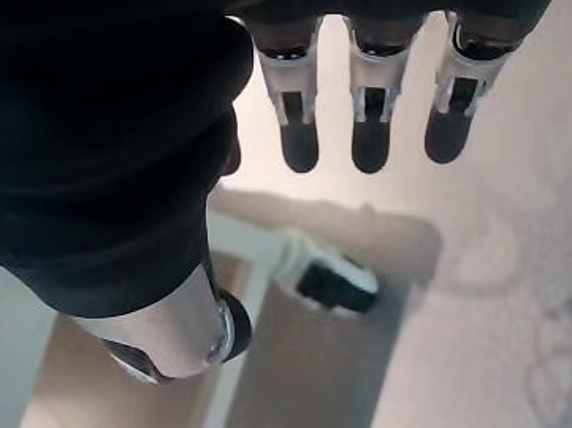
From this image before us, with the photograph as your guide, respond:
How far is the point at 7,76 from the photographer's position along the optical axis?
49 mm

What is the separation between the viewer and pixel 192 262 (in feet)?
0.315

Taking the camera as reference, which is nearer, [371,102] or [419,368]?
[371,102]

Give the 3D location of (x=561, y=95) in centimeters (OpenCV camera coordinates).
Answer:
(30.6, -12.9, 55.6)

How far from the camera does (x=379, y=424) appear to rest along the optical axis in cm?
60.3

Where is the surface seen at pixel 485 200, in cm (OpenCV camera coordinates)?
(23.8, -1.5, 58.5)

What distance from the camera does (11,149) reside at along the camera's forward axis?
55 millimetres

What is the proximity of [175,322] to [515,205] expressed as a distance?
53.7 cm

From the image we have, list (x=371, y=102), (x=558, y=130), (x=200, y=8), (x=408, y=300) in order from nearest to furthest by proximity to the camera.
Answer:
1. (x=200, y=8)
2. (x=371, y=102)
3. (x=558, y=130)
4. (x=408, y=300)

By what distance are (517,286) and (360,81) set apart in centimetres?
45.9

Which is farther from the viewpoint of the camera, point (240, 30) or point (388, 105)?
point (388, 105)

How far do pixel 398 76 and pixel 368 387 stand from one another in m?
0.548

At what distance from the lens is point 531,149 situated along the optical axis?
22.20 inches

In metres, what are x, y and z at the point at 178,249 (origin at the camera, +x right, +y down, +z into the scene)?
(-0.018, 0.006, 0.085)

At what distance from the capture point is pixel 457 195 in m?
0.613

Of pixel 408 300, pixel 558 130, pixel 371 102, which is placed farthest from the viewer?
pixel 408 300

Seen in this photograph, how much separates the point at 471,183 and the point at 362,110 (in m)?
0.478

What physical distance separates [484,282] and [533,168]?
13.8 centimetres

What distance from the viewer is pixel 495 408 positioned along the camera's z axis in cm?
51.2

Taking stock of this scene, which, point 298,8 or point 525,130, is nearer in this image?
point 298,8

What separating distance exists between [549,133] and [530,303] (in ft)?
0.625

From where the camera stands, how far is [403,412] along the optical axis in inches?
23.02

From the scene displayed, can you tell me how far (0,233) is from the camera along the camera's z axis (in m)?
0.068
